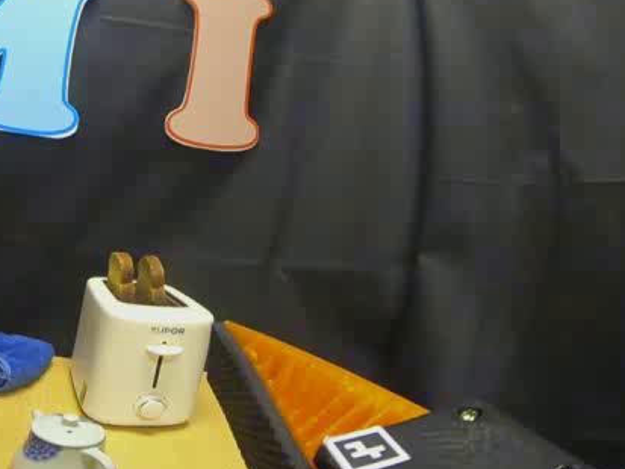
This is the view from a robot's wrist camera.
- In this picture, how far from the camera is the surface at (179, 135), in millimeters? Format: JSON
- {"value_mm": 673}
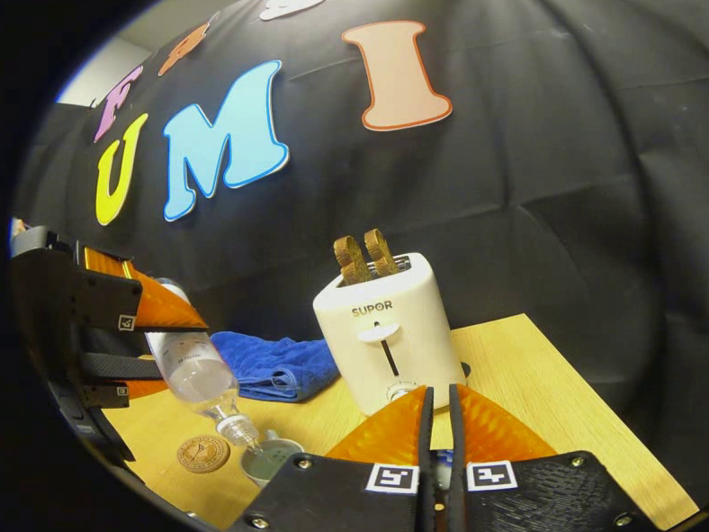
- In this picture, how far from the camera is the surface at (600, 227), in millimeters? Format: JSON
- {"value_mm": 297}
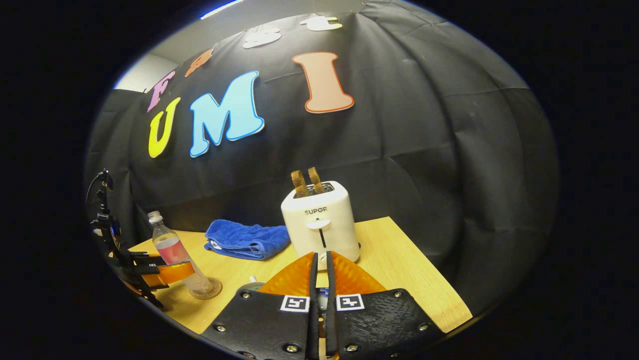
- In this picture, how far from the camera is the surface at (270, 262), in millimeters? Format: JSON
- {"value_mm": 316}
